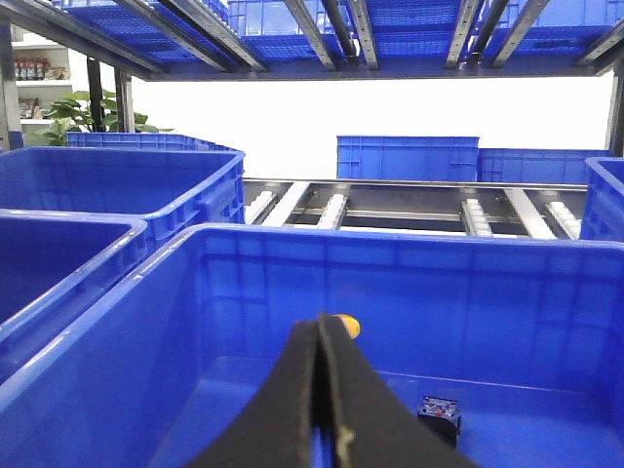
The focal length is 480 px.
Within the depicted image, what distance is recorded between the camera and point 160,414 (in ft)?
1.351

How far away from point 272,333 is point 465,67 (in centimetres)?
118.3

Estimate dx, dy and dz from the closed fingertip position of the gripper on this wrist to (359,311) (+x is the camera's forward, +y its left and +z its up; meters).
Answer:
(0.351, -0.042, -0.054)

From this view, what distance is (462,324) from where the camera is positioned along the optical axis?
0.452 m

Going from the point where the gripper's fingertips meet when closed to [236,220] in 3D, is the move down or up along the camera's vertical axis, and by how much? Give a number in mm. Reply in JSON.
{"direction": "up", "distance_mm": 37}

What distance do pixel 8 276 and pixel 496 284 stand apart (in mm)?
518

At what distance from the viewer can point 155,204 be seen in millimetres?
841

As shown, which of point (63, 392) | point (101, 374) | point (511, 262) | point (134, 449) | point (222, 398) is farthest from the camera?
point (222, 398)

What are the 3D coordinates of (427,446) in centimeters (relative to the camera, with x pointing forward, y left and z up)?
(6.5, -1.5, -3.0)

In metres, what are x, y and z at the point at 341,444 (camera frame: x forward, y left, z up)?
(0.068, -0.004, -0.031)

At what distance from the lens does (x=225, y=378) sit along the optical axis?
48.8 centimetres

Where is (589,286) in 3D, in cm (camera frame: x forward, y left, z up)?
(41.6, -23.6, -5.4)

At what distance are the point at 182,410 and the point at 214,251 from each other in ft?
0.499

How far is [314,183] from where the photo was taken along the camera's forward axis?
1.044 metres

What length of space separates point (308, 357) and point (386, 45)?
134.7 centimetres

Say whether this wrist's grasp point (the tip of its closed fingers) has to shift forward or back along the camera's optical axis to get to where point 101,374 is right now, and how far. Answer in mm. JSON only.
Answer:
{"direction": "forward", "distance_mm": 212}

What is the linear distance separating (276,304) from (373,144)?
0.797 meters

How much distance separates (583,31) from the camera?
114.2cm

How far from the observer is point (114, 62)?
1.449m

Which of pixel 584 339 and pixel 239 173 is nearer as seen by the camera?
pixel 584 339

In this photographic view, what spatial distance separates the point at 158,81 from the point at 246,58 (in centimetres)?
37.0

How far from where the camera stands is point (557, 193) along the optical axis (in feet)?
3.110

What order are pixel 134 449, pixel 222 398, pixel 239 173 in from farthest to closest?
pixel 239 173
pixel 222 398
pixel 134 449

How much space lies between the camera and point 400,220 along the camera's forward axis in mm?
1056

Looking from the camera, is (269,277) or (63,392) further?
(269,277)

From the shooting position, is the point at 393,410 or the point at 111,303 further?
the point at 111,303

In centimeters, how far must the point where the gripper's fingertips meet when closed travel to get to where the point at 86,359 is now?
25.2
